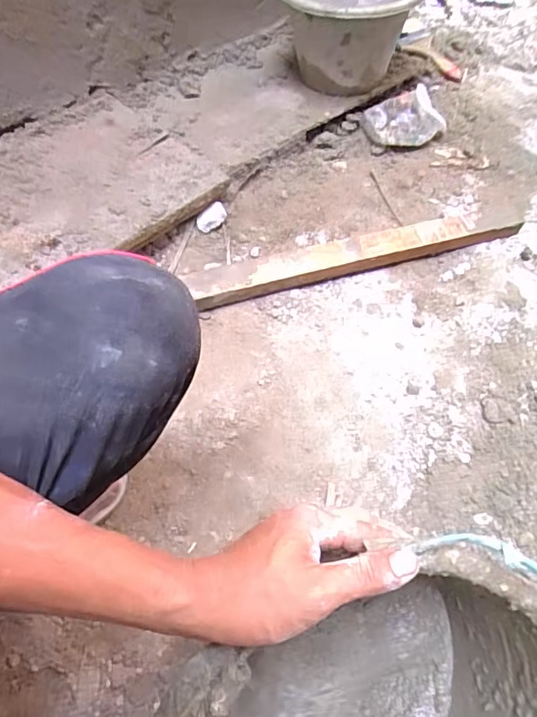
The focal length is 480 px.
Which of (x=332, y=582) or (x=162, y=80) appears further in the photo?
(x=162, y=80)

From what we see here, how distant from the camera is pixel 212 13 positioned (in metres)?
0.871

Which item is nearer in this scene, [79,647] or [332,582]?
[332,582]

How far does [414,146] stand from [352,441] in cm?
55.9

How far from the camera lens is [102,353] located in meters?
0.289

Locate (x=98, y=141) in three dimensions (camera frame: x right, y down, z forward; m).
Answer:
(-0.288, -0.367, 0.811)

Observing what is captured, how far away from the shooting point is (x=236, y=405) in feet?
2.115

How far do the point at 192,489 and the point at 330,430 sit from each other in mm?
193

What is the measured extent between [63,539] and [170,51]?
941 millimetres

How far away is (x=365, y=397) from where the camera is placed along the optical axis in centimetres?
64.6

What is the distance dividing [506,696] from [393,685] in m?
0.114

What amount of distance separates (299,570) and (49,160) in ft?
2.540

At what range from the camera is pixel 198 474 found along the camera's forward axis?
613 mm

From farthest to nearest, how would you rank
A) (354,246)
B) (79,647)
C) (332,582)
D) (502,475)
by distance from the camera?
1. (354,246)
2. (502,475)
3. (79,647)
4. (332,582)

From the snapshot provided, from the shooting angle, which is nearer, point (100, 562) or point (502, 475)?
point (100, 562)

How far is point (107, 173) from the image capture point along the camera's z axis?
76.8 cm

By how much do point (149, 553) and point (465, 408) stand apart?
48.0 cm

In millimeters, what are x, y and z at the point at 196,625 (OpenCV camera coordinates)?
(-40, 148, 267)

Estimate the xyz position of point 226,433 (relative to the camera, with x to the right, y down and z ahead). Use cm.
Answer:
(-5.5, 9.9, 63.1)

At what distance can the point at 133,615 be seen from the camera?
0.879 feet

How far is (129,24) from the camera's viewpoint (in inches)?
33.36

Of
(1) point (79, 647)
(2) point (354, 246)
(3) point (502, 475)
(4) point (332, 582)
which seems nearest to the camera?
(4) point (332, 582)

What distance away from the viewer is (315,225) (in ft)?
2.612
